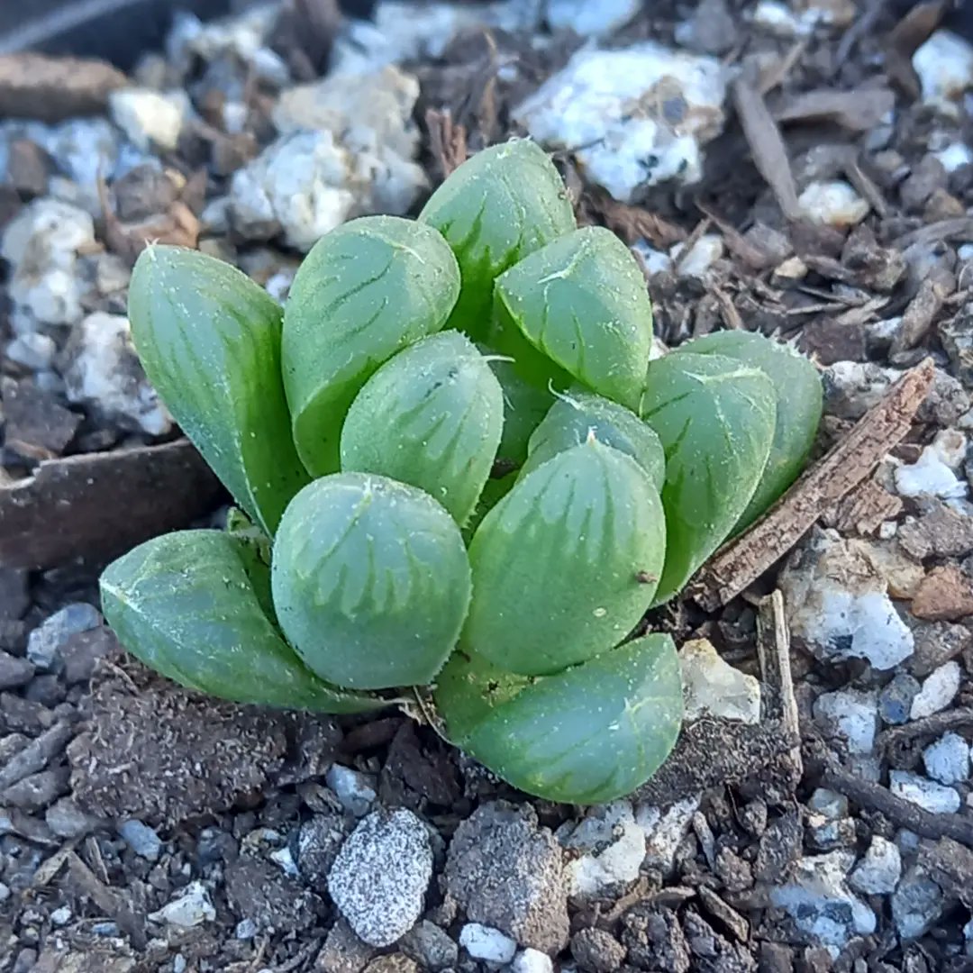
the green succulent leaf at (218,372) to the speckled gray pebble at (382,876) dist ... 1 inch
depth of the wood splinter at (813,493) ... 5 inches
